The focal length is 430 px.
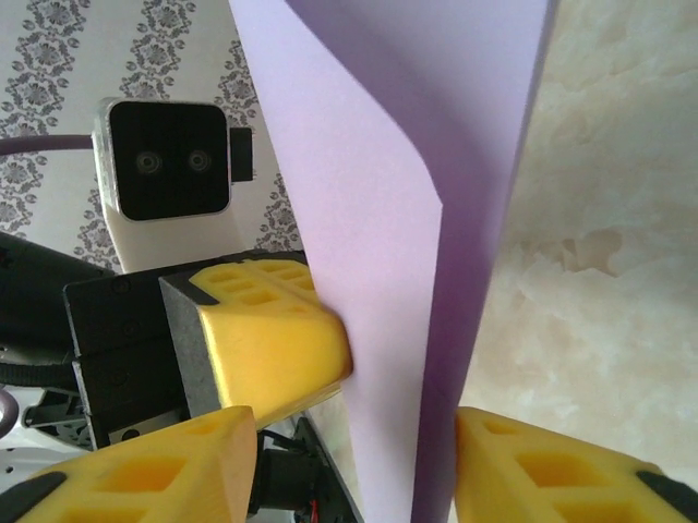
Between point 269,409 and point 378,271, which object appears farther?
point 269,409

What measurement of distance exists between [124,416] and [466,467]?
123mm

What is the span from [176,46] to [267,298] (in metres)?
0.695

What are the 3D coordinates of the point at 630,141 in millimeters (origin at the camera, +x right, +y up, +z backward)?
(161, 72, -243)

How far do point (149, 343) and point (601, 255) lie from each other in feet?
0.770

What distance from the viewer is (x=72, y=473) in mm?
64

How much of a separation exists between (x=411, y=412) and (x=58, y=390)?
231 millimetres

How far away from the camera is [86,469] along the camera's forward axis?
0.065 metres

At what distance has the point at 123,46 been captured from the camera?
643 millimetres

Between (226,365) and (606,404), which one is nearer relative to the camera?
(226,365)

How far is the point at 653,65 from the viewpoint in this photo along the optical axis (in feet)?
0.796

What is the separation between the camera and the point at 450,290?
0.073m

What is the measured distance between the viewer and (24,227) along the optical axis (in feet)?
2.081

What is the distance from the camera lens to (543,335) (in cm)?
26.4

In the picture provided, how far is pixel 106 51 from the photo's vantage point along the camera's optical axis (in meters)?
0.637

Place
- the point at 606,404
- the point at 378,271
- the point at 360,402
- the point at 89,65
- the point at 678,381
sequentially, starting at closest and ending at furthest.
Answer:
the point at 378,271 → the point at 360,402 → the point at 678,381 → the point at 606,404 → the point at 89,65

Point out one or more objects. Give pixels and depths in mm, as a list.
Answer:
- folded paper [382, 162]: 74 mm

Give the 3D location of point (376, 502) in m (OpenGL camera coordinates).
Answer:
(0.007, -0.060, -0.109)
